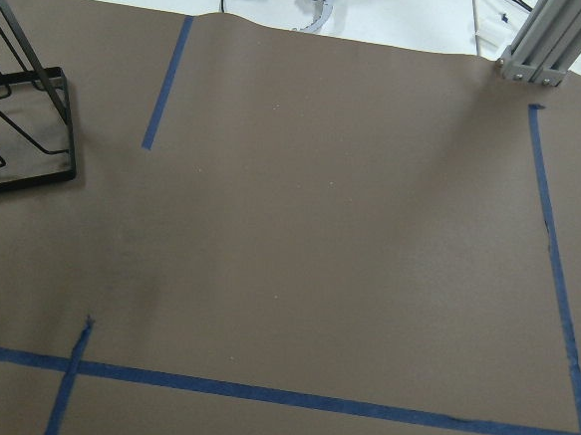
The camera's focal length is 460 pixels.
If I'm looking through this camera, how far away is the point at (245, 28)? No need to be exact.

54 centimetres

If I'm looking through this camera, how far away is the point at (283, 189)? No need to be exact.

44 centimetres

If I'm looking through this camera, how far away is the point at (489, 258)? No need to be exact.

43 centimetres

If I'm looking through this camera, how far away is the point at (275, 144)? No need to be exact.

47 centimetres

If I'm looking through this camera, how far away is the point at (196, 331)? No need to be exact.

37 centimetres

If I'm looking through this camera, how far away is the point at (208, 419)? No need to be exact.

35 centimetres

